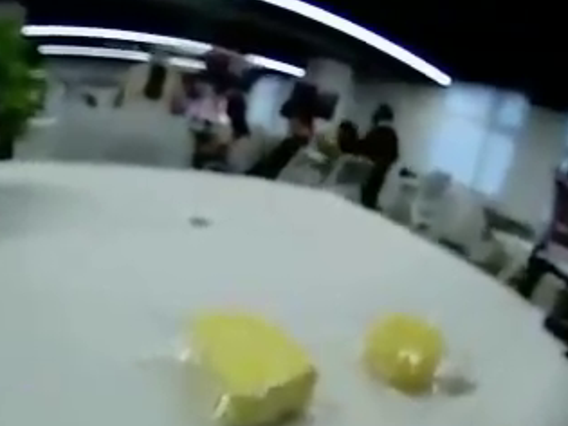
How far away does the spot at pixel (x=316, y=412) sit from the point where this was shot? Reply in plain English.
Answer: 260 millimetres or so.
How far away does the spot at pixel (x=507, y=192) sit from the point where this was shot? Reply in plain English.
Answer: 4075 millimetres or so.
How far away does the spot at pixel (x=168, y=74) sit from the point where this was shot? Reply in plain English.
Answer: 2604 millimetres or so.
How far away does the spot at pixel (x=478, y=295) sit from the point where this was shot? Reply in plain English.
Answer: 673 millimetres or so.
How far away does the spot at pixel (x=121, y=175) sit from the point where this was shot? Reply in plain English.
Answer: 919 millimetres or so.
